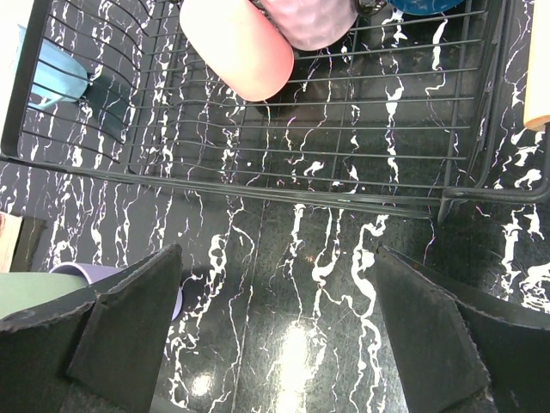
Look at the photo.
How far back from the lens is the spot at pixel 528,126?
approx. 4.8 inches

Tell me the distance from the camera to the spot at pixel 385,124.
approx. 13.0 inches

how far away is the salmon pink cup at 236,47 from the camera in this shot
approx. 11.9 inches

